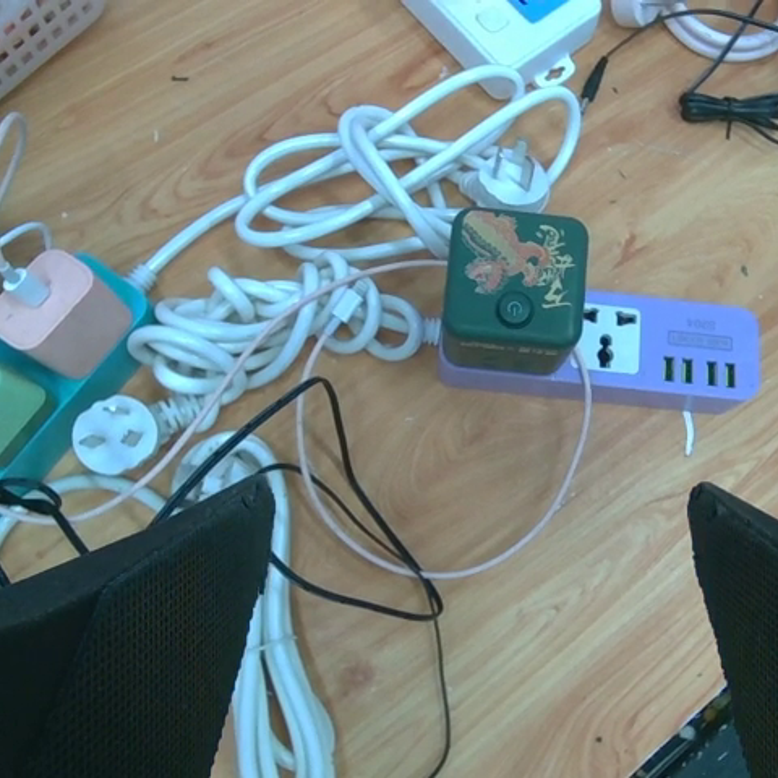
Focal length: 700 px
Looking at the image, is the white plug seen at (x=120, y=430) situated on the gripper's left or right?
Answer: Left
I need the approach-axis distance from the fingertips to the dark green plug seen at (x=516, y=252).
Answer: 14 cm
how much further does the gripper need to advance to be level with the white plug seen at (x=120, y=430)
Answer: 10 cm
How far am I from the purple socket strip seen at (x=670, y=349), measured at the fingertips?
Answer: 22 cm
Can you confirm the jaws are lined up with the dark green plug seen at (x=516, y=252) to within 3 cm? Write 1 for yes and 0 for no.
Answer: 0
